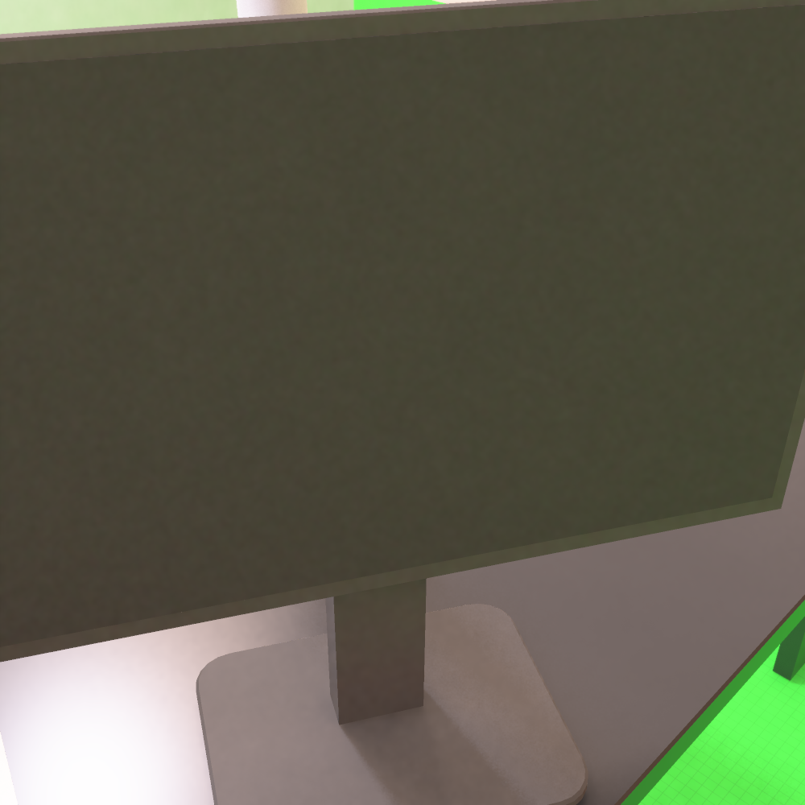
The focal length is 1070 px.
Can you estimate how far the spot at 306,641 is from the spot at 432,712, in inches? Leave out the unit.
4.0

Can you estimate how far the spot at 512,734 is from the spot at 738,258, in inches? Leave out the unit.
12.6

Can you estimate how far the spot at 539,413 is from the spot at 465,498, in inches? Leave out the unit.
2.5

From where this photo was taken, how far away is the spot at 306,641, in inches? Leave out the unit.
28.6

